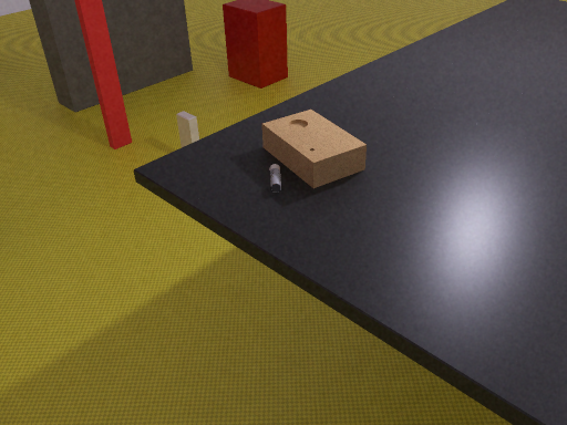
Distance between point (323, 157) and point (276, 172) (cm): 9
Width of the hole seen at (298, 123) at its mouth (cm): 4
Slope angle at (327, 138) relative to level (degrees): 0
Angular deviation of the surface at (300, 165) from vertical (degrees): 0
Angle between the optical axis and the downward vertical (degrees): 54
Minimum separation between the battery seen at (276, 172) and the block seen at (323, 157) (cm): 2
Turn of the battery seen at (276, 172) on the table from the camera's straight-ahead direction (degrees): 1
